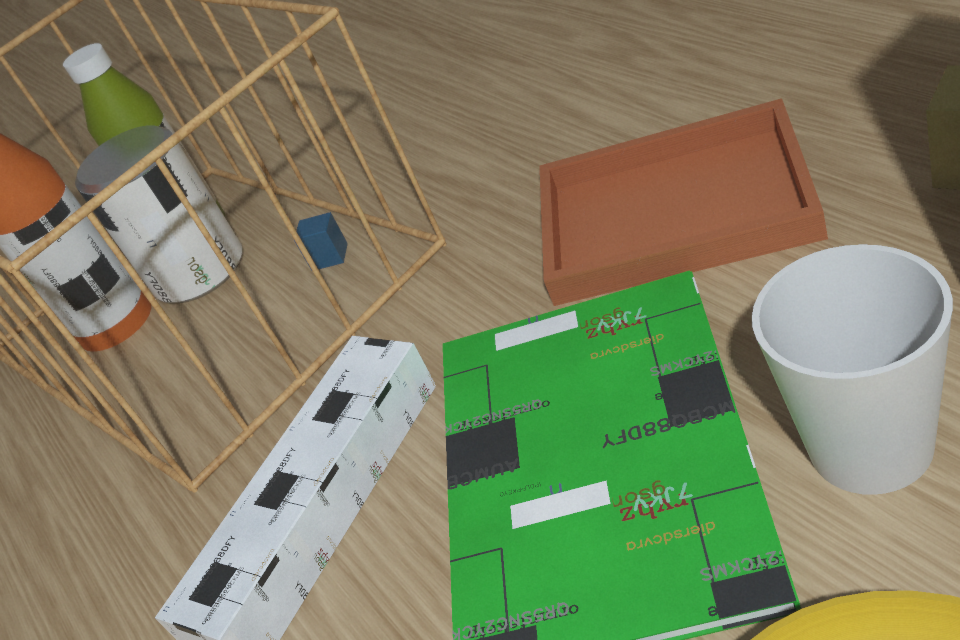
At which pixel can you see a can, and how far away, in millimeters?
(160, 216), 725 millimeters

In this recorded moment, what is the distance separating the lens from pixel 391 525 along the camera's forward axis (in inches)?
21.81

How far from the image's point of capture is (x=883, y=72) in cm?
69.2

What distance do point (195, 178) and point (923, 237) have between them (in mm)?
473

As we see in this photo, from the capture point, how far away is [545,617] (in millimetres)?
472

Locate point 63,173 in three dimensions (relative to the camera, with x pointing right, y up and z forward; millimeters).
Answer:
(-394, 139, 1012)

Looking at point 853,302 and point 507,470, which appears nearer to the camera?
point 853,302

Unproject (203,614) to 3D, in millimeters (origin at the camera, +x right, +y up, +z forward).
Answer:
(-130, -139, 503)

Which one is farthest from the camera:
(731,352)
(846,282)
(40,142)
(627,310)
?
(40,142)

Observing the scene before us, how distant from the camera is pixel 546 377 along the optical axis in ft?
1.904

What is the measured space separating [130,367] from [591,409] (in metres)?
0.353

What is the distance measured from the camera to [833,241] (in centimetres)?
59.5

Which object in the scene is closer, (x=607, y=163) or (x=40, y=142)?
(x=607, y=163)

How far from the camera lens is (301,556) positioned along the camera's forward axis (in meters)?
0.532

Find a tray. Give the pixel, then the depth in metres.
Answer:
[676,203], 0.662 metres

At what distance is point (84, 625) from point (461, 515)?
220 millimetres

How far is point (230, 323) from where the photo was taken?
0.737 meters

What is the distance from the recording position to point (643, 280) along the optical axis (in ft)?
2.037

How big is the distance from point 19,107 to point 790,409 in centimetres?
100.2
